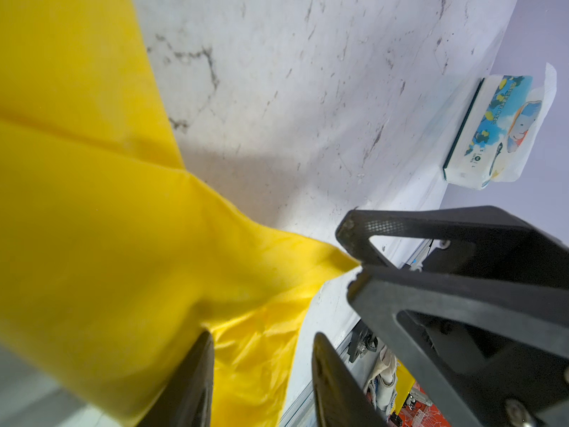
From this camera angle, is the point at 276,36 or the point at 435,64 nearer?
the point at 276,36

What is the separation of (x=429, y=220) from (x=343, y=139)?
59 mm

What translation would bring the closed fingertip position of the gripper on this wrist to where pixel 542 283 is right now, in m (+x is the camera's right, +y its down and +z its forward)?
(0.112, -0.024, 0.011)

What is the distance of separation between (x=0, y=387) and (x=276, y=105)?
111 millimetres

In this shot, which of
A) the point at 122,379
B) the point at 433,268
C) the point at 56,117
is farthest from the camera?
the point at 433,268

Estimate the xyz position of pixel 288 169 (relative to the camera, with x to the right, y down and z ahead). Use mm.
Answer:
(1, -19, 110)

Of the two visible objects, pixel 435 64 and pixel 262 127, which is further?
pixel 435 64

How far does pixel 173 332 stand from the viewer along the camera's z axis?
7.8 cm

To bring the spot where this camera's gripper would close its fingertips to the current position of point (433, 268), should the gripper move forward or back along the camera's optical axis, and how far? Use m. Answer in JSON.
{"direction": "forward", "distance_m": 0.039}

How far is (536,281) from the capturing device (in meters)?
0.107

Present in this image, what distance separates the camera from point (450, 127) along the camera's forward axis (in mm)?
347

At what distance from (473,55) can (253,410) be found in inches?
15.67

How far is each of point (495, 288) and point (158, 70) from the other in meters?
0.113

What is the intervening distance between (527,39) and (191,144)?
0.628m

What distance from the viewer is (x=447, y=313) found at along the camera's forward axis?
0.260ft

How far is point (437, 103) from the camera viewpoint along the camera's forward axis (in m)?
0.259

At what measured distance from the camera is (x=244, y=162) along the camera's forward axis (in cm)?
8.9

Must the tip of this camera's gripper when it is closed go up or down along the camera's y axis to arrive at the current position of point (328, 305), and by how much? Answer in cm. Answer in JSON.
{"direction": "down", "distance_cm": 2.7}

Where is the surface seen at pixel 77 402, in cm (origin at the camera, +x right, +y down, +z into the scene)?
(-6.5, 5.6, 7.1)

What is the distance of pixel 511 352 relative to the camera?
3.58 inches

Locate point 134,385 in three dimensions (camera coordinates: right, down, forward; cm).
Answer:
(-4.8, 5.2, 7.4)

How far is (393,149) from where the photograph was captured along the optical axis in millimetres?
205

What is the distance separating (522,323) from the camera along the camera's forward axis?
7.4 centimetres

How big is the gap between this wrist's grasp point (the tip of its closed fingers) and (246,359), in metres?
0.016

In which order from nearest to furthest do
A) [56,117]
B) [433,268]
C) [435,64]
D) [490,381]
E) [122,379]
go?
1. [56,117]
2. [122,379]
3. [490,381]
4. [433,268]
5. [435,64]

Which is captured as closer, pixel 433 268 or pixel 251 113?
pixel 251 113
